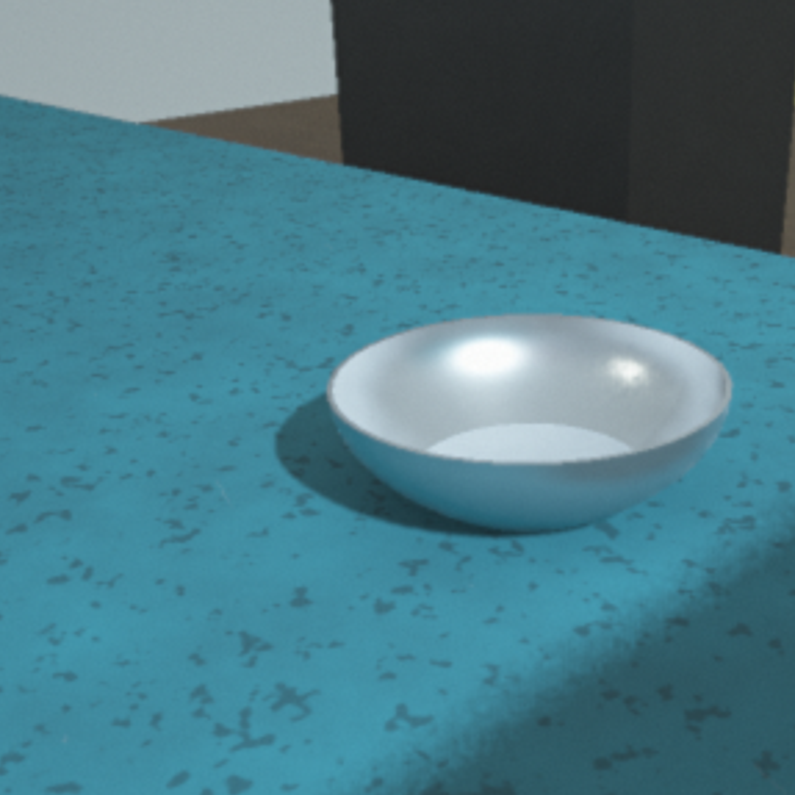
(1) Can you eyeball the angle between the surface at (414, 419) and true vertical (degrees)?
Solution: 48 degrees
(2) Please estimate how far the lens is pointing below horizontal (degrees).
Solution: 22 degrees
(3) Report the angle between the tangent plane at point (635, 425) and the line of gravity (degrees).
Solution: 51 degrees
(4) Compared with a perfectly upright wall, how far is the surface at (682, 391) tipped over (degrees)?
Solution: 31 degrees
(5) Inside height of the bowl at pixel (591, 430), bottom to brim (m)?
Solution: 0.04 meters
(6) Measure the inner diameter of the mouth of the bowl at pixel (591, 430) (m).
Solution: 0.14 meters
